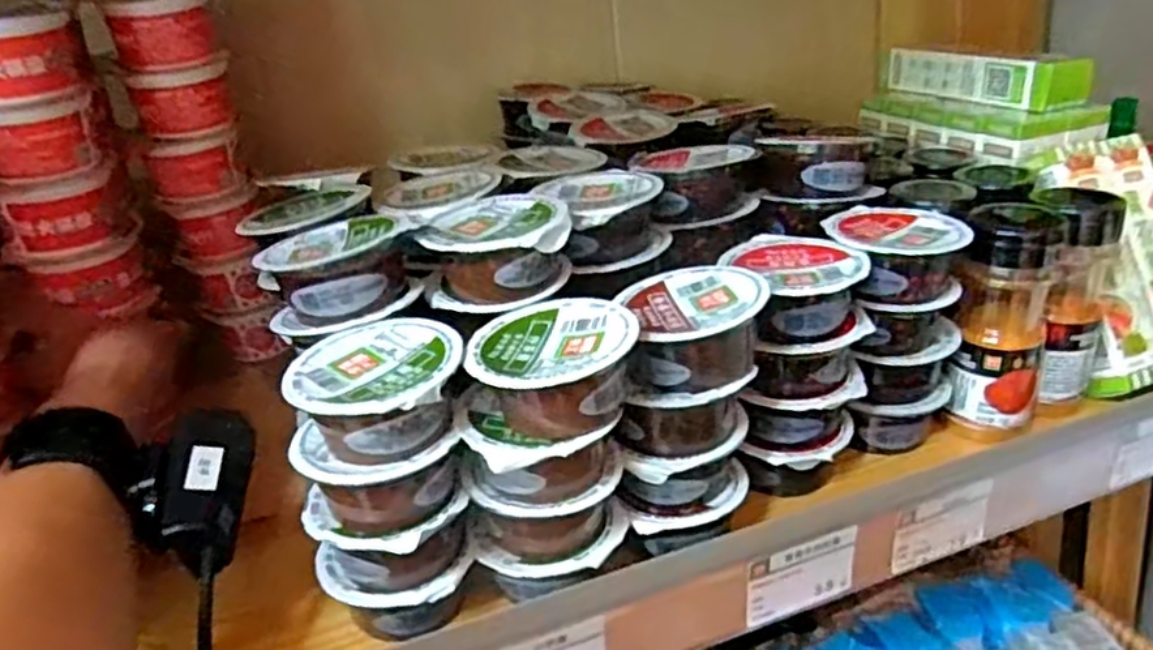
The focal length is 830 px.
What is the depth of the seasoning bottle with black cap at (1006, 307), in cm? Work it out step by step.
Edge pixels: (1020, 202), (980, 439)
Physical span ≈ 12.9 cm
Span in the image = √((1020 - 980)² + (439 - 202)²) = 240 px
Distance from the camera = focal length × physical span / span in the image = 830 × 12.9 / 240 = 44.6 cm
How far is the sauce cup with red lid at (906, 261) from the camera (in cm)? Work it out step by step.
Edge pixels: (820, 224), (973, 232)
Physical span ≈ 7.9 cm
Span in the image = √((973 - 820)² + (232 - 224)²) = 153 px
Distance from the camera = focal length × physical span / span in the image = 830 × 7.9 / 153 = 42.9 cm
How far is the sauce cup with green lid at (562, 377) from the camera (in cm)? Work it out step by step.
Edge pixels: (463, 364), (626, 364)
Physical span ≈ 6.6 cm
Span in the image = 626 - 463 = 163 px
Distance from the camera = focal length × physical span / span in the image = 830 × 6.6 / 163 = 33.6 cm
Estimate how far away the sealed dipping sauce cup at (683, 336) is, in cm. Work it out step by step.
Edge pixels: (613, 299), (769, 299)
Physical span ≈ 6.9 cm
Span in the image = 769 - 613 = 156 px
Distance from the camera = focal length × physical span / span in the image = 830 × 6.9 / 156 = 36.7 cm
